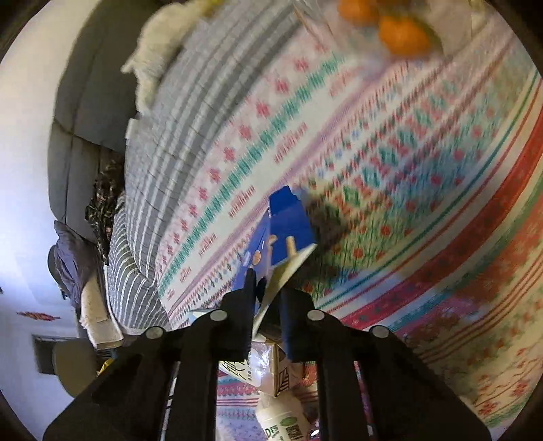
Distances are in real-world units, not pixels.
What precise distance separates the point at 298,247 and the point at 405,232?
0.201ft

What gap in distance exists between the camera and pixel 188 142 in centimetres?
22.8

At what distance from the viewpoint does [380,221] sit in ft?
0.350

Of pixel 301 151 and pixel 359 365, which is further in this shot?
pixel 301 151

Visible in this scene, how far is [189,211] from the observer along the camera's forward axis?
0.799 ft

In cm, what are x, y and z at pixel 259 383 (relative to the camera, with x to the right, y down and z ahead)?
(-0.5, 10.8, 11.2)

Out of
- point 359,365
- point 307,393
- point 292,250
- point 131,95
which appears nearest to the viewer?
point 359,365

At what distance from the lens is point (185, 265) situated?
0.834 feet

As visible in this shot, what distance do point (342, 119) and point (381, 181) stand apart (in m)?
0.052

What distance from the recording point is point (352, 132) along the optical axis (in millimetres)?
119

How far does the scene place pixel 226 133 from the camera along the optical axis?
203mm

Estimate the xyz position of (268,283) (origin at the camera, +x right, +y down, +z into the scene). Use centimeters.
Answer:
(0.1, 2.9, 10.0)

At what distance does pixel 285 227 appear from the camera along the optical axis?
111 mm

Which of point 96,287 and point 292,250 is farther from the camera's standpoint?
point 96,287

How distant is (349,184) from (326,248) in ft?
0.141

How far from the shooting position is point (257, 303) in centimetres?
10.3

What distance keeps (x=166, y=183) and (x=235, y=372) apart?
0.244 meters
